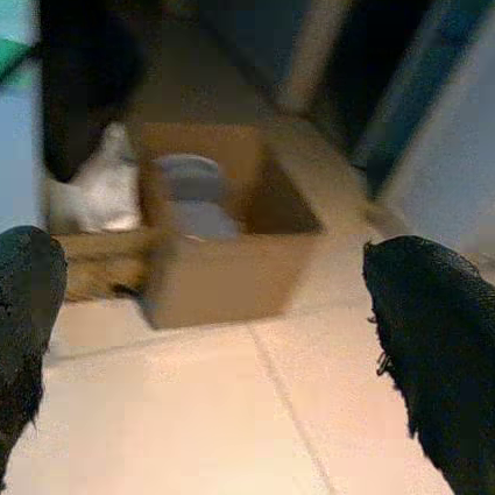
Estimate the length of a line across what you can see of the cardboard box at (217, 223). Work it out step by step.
True size ≈ 32.6 cm
Edges: (149, 225), (317, 221)
Apparent size = sqrt((317 - 149)^2 + (225 - 221)^2) = 168 px
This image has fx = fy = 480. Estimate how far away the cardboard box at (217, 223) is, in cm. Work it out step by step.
Depth = focal length * true size / apparent size = 480 * 32.6 / 168 = 93.1 cm
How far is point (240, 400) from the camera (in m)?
0.909
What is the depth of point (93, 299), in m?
1.030
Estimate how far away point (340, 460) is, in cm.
85.6
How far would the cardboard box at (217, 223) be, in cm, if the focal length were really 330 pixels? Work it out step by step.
Depth = focal length * true size / apparent size = 330 * 32.6 / 168 = 64.0 cm
